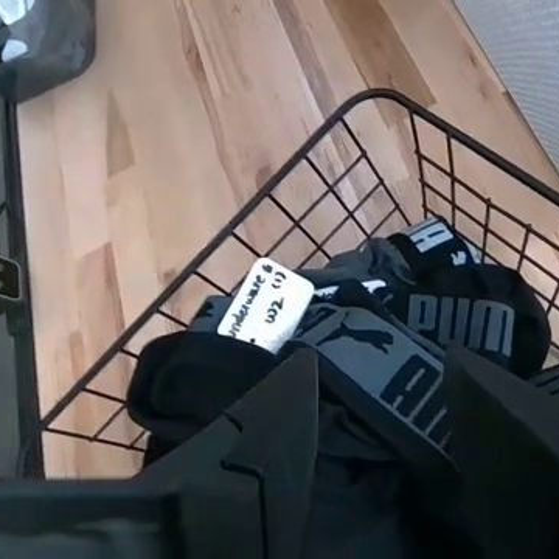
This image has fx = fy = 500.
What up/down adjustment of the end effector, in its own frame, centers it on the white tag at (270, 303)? 4.8 cm down
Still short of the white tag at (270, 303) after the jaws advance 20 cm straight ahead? no
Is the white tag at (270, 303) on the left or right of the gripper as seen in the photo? left
